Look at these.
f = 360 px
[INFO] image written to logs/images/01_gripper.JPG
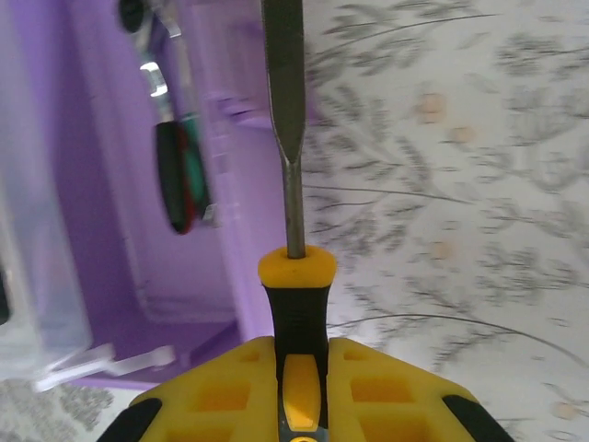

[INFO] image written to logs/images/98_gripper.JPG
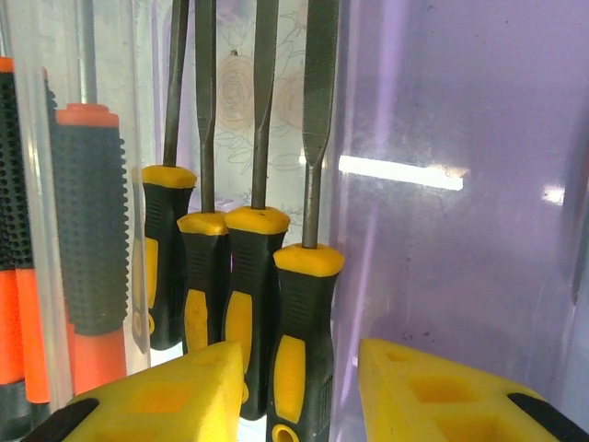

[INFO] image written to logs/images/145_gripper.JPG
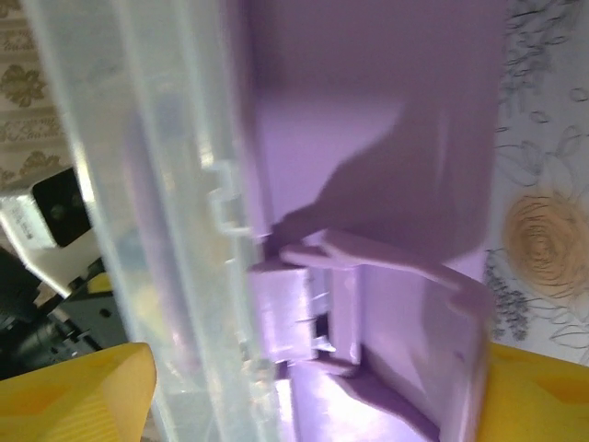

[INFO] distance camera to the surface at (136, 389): 8.4 centimetres
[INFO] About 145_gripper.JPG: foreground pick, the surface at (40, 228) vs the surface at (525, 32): the surface at (525, 32)
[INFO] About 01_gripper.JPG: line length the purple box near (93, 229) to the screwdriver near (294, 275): 21.7 centimetres
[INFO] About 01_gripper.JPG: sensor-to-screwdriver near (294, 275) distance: 7.7 centimetres
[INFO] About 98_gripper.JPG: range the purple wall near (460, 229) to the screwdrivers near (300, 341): 8.9 centimetres
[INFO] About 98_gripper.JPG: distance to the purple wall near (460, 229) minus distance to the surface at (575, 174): 2.3 centimetres
